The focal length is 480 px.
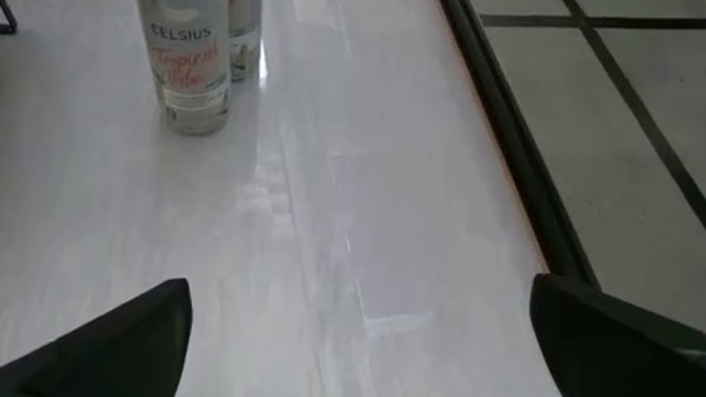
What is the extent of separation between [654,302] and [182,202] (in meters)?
1.469

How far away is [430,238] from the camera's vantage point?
0.368 m

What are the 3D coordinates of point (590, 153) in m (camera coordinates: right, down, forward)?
(0.803, -0.148, 1.713)

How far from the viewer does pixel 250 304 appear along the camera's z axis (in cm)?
31.4

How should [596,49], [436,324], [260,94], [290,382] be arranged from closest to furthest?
[290,382] < [436,324] < [260,94] < [596,49]

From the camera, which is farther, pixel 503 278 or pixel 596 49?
pixel 596 49

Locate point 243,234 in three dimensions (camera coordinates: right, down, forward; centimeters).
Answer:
(-8.0, 2.6, 34.0)

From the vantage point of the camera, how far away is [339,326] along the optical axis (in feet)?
1.038

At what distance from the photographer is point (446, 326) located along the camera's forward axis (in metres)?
0.332

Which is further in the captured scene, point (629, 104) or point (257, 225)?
point (629, 104)

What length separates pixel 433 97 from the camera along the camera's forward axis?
45.5 centimetres

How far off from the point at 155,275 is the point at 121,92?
174mm

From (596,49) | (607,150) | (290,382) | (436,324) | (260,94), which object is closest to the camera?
(290,382)

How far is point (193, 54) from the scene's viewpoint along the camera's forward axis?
31.5 centimetres

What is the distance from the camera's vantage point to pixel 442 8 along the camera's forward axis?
0.539 meters

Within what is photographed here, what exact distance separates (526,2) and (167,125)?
2162 mm

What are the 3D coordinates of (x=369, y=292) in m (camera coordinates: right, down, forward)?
(0.011, 0.065, 0.334)

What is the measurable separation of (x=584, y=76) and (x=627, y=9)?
2.026 ft

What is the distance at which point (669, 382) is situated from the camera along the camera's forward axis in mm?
75

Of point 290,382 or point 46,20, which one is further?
point 46,20

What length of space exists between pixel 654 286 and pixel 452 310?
1.371 meters

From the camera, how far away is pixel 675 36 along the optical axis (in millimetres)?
2246

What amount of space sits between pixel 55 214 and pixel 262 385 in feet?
0.621
